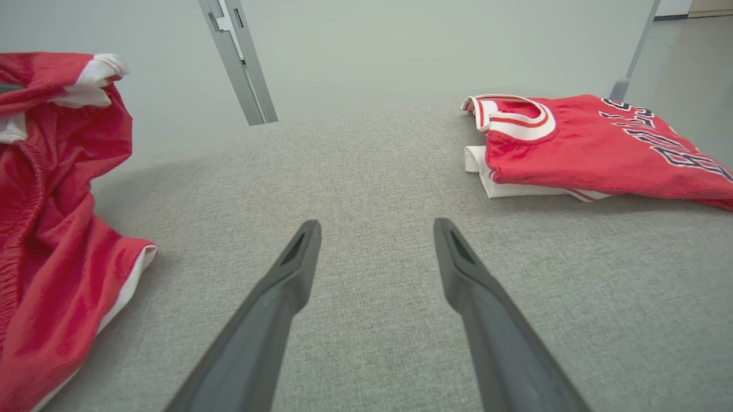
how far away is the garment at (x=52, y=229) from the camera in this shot Roughly 18.9 cm
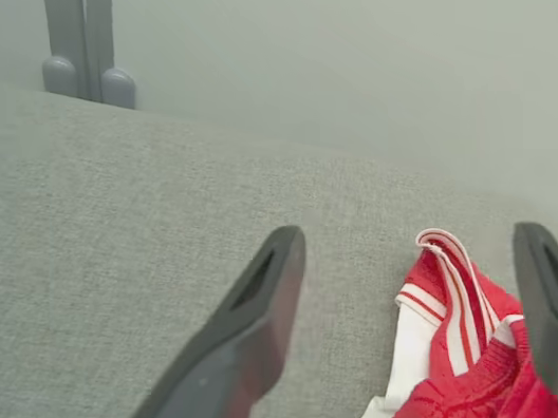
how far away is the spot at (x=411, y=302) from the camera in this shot Roughly 27.7 cm
